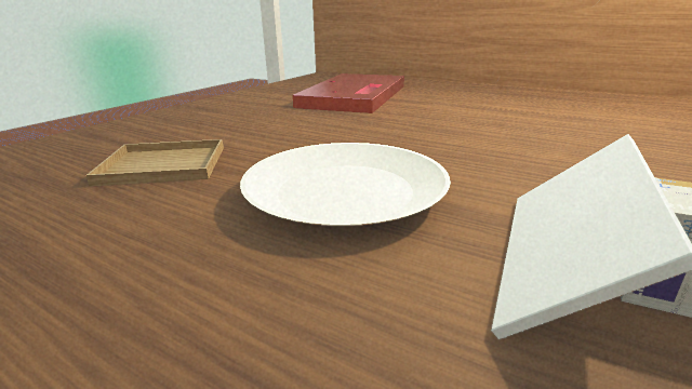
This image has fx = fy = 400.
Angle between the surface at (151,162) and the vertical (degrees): 90
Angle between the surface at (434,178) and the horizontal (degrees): 31
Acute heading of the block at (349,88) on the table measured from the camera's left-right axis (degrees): 71
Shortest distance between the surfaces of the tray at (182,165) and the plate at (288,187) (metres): 0.049
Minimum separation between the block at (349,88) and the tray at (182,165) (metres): 0.196
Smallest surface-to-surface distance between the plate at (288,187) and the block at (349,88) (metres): 0.193
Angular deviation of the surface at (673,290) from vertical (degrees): 0
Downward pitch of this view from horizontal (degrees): 25
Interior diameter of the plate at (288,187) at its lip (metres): 0.156
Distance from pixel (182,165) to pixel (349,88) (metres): 0.337
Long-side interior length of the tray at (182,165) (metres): 0.098
